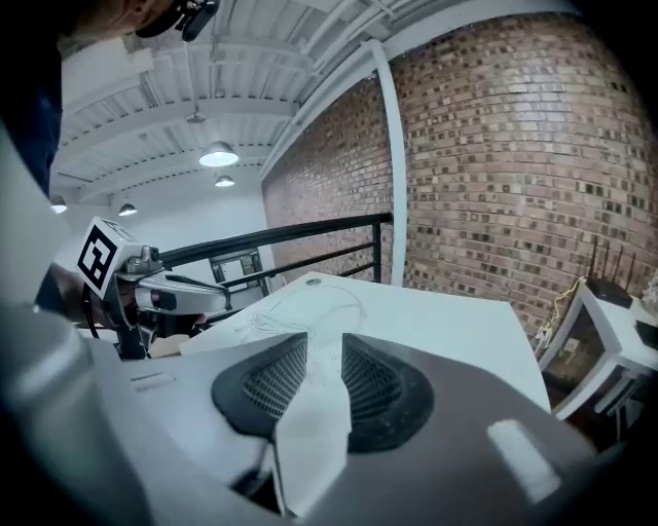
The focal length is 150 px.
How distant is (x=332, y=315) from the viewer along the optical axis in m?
0.419

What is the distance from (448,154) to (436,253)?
671 millimetres

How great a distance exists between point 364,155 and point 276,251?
444.8 centimetres

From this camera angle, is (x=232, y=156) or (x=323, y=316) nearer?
(x=323, y=316)

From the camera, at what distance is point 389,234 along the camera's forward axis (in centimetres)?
130.9

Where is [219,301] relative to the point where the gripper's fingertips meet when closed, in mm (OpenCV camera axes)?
(-152, 9, 92)

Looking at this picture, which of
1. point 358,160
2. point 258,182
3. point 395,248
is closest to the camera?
point 395,248

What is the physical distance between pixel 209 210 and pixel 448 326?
19.238ft

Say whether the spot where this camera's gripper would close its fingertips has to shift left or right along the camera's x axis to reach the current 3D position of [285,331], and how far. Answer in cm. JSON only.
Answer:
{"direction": "left", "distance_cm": 9.9}

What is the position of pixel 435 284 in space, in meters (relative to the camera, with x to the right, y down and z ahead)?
(0.819, 0.185, 1.034)

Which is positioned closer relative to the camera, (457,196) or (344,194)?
(457,196)

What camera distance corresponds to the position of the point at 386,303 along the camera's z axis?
441mm

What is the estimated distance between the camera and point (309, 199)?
2335mm

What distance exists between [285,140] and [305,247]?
82.42 inches

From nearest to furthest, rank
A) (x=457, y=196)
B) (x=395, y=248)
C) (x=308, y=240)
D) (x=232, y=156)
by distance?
1. (x=457, y=196)
2. (x=395, y=248)
3. (x=232, y=156)
4. (x=308, y=240)

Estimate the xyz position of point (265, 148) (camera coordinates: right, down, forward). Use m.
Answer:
(-1.649, -2.990, 3.491)

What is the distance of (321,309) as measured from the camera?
1.493 ft

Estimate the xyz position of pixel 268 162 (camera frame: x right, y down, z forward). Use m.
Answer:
(-1.523, -2.531, 3.536)

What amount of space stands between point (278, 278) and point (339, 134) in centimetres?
473.2

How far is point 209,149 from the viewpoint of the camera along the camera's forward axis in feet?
4.194

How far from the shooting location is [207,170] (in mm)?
3790

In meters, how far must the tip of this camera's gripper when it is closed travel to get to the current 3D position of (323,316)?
0.332

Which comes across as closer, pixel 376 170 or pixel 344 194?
pixel 376 170

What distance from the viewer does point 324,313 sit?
0.433 m

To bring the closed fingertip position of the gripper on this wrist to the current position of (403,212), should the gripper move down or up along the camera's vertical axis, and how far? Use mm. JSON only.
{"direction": "up", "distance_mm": 388}

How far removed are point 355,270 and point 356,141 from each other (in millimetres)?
1251

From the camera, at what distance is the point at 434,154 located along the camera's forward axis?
0.793 meters
